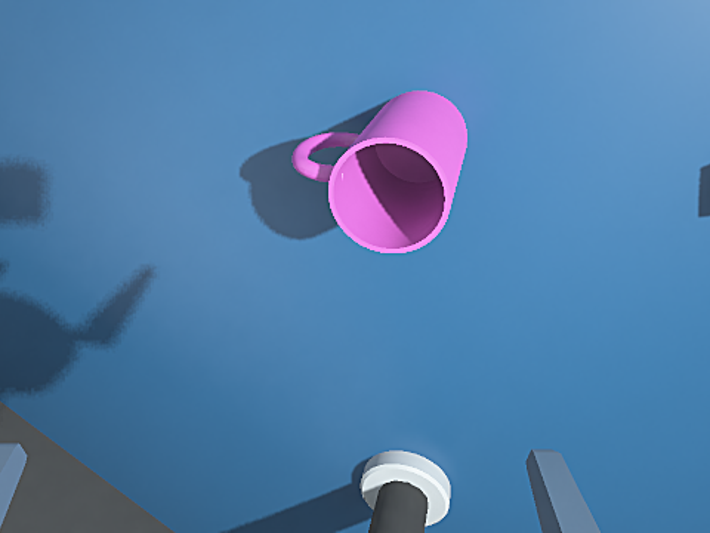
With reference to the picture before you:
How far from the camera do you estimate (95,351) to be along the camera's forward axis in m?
0.602

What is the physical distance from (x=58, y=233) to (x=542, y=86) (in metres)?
0.452

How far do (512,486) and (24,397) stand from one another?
590 mm

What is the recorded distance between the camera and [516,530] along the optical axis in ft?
1.862

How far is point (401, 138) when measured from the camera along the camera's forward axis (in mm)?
288

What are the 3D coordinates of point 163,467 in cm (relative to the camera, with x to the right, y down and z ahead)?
(-23.8, 24.9, 67.5)

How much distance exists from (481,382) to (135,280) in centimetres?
34.1

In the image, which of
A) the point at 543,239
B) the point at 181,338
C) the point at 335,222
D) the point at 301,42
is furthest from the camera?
the point at 181,338

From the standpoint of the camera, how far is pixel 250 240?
47.6cm

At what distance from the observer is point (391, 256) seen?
450 millimetres

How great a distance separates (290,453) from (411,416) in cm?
15.6

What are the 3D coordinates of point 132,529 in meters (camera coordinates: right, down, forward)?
(-0.292, 0.344, 0.710)

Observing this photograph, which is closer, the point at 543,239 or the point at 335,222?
the point at 543,239

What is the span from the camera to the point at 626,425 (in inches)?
18.60

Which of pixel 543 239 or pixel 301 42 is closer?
pixel 301 42

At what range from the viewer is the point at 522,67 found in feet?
1.176

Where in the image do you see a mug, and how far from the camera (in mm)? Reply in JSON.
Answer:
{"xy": [394, 176], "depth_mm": 409}

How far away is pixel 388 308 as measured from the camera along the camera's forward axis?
47.5 centimetres
